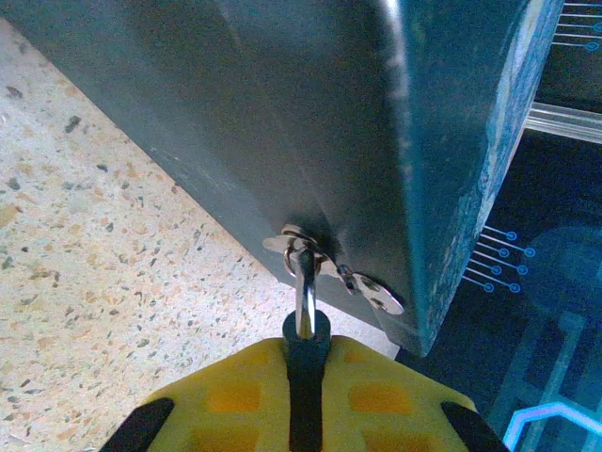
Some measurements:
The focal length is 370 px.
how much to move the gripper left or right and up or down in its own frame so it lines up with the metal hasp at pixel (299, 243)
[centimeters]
0.2 left, 2.9 up
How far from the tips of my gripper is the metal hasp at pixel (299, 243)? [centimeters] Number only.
3.0
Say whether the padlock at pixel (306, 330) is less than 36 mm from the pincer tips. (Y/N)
Y
